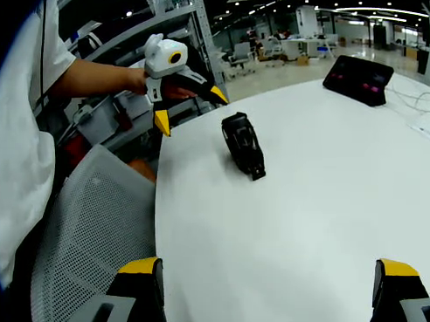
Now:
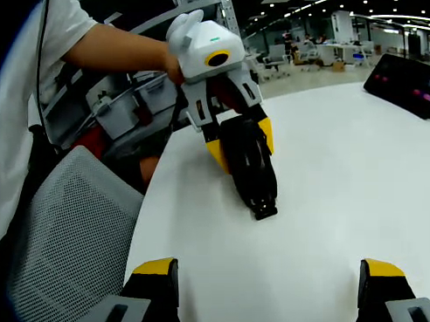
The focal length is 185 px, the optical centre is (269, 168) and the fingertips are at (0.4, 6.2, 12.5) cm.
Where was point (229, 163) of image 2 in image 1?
[232, 148]
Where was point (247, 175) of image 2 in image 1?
[246, 155]
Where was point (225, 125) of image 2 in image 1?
[225, 121]
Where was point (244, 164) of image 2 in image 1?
[243, 145]
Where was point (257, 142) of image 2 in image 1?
[249, 130]
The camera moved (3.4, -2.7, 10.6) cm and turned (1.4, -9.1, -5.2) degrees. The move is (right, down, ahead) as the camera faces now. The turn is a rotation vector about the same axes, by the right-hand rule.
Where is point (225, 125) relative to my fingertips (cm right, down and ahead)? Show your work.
Same point in image 1: (225, 121)
Lens distortion: small
Corrected for the turn = (225, 121) rotated by (-1.4, 9.1, 5.2) degrees = (259, 124)
Parallax in x = 259 - 225 = 34 px
Pixels from centre = 259 - 269 = -10 px
Depth = (focal length × move right - pixels from centre × move ahead) / parallax = (185 × 3.4 - (-10) × 10.6) / 34 = (629 - (-106)) / 34 = 735 / 34 = 21.6 cm
Right of the camera ≈ -5.3 cm
Down from the camera ≈ -5.3 cm
Offset = (right, down, depth) - fingertips = (-5.3, -5.3, 21.6) - (0.4, 6.2, 12.5) = (-5.7, -11.5, 9.1) cm
Is that point where the fingertips would close? no
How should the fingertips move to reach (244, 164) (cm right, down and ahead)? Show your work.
Same point in image 1: (243, 145)
Lens distortion: small
Corrected for the turn = (243, 145) rotated by (-1.4, 9.1, 5.2) degrees = (275, 149)
Parallax in x = 275 - 244 = 31 px
Pixels from centre = 275 - 269 = 6 px
Depth = (focal length × move right - pixels from centre × move ahead) / parallax = (185 × 3.4 - 6 × 10.6) / 31 = (629 - 63.6) / 31 = 565.4 / 31 = 18.2 cm
Right of the camera = (x - centre x) × depth / focal length = (244 - 269) × 18.2 / 185 = -2.5 cm
Down from the camera = (y - centre y) × depth / focal length = (164 - 168) × 18.2 / 185 = -0.4 cm
Offset = (right, down, depth) - fingertips = (-2.5, -0.4, 18.2) - (0.4, 6.2, 12.5) = (-2.9, -6.6, 5.7) cm
Is that point where the fingertips would close? no
